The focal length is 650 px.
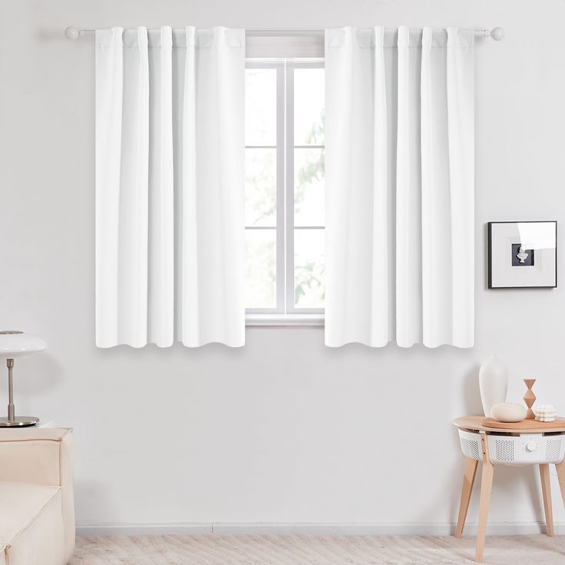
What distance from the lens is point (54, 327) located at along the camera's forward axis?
9.80ft

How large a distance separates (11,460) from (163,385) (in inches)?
30.2

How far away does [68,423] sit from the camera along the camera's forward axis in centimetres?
298

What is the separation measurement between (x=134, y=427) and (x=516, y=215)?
200 cm

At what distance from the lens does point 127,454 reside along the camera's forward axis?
2986mm

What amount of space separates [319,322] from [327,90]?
1044 millimetres

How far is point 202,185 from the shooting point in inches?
115

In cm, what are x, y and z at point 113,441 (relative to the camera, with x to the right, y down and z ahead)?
(-77, 73, 298)

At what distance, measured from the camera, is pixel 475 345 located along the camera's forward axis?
2992 millimetres

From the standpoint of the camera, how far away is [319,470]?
9.82 ft

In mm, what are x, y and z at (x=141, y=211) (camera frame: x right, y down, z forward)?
(-621, -313, 2879)

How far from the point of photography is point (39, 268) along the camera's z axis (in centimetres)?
299

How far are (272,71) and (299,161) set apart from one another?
45 cm

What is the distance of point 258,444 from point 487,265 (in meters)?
1.33

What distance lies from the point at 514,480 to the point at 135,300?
191 cm

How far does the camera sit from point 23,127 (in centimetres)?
297

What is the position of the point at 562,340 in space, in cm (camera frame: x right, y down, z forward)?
(129, 27, 301)

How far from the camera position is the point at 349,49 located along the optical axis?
2.89 m
